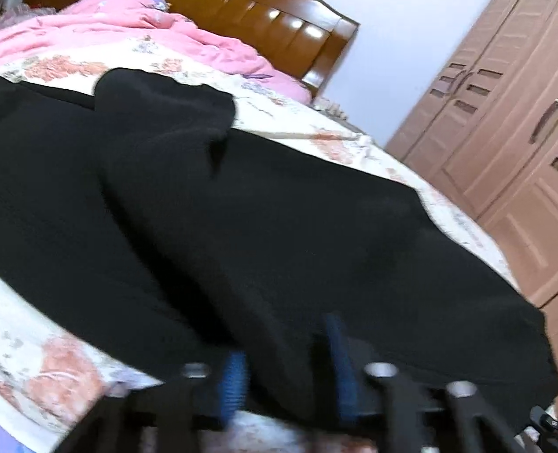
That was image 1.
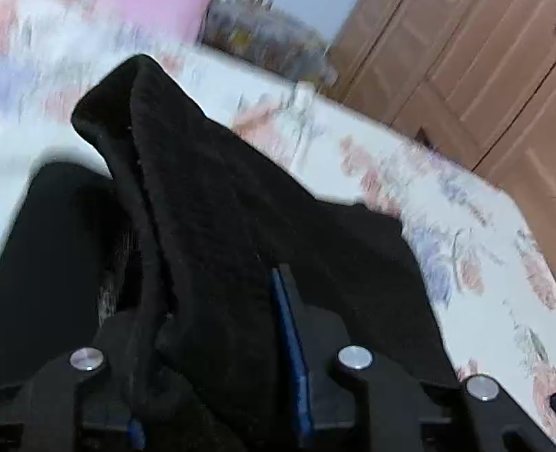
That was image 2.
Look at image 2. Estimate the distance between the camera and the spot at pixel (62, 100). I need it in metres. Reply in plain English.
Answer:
Roughly 0.344 m from the viewpoint.
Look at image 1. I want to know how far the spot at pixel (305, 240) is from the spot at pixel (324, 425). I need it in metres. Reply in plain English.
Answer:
They're about 0.113 m apart.
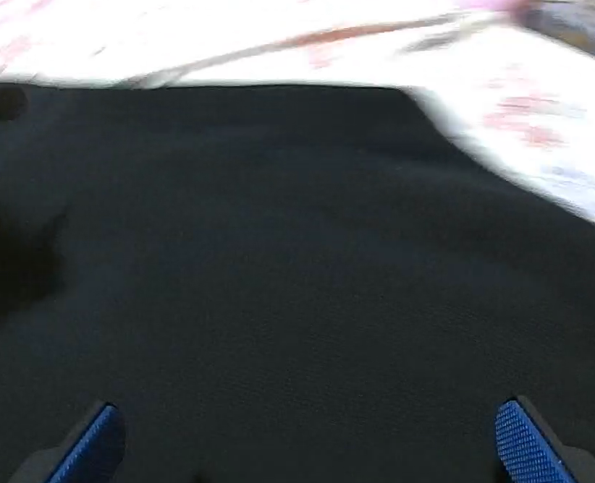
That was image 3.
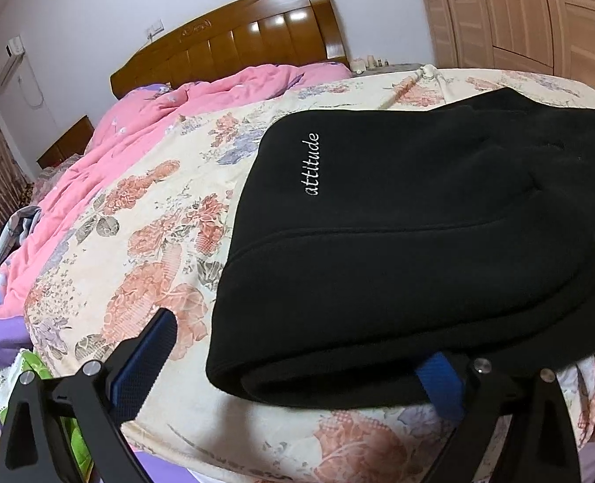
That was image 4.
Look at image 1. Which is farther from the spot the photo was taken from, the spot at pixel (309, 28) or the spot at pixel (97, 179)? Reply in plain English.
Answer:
Probably the spot at pixel (309, 28).
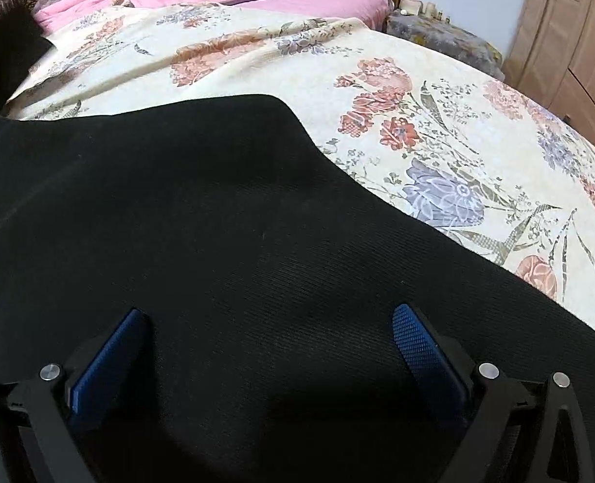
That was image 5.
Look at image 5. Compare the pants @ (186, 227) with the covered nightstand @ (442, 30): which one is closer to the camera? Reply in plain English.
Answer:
Looks like the pants.
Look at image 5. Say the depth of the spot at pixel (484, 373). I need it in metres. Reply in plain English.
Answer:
It's roughly 0.067 m from the lens.
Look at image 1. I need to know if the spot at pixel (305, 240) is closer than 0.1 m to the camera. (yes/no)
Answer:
No
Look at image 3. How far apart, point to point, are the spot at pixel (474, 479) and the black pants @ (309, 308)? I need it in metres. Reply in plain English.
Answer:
That's roughly 0.087 m.
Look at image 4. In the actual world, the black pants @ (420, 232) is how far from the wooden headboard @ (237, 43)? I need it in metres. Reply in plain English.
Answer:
I'd say 1.767 m.
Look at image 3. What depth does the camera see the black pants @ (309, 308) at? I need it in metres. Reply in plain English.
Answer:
Roughly 0.169 m.
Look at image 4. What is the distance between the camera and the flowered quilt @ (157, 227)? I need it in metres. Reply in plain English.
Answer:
0.262 m from the camera.
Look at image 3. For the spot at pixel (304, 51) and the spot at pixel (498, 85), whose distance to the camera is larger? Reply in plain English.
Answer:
the spot at pixel (304, 51)
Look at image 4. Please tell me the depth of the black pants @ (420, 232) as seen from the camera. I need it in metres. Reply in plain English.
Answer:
Approximately 0.104 m.
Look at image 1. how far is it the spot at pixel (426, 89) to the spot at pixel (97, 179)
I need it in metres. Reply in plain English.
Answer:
About 1.928 m.
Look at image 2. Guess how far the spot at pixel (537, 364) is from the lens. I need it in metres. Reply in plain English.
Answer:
I'd estimate 0.446 m.
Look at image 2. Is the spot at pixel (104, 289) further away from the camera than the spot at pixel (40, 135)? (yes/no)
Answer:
No
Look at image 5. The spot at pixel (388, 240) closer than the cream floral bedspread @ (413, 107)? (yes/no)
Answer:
Yes
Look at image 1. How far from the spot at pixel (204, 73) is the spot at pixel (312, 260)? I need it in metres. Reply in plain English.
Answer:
It's about 0.437 m.
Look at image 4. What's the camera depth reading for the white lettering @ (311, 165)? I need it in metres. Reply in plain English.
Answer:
Looks like 0.177 m.
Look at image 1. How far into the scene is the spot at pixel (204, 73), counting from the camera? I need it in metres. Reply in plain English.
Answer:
Roughly 0.434 m.
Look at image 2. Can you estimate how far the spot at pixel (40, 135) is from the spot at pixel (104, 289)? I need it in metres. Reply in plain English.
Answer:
Around 0.187 m.
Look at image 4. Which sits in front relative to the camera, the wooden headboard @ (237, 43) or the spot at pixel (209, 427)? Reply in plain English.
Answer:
The spot at pixel (209, 427) is in front.
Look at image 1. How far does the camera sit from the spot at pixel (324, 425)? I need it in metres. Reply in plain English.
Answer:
0.104 m or so.
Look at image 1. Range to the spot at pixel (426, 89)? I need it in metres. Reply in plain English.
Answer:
Roughly 1.456 m from the viewpoint.
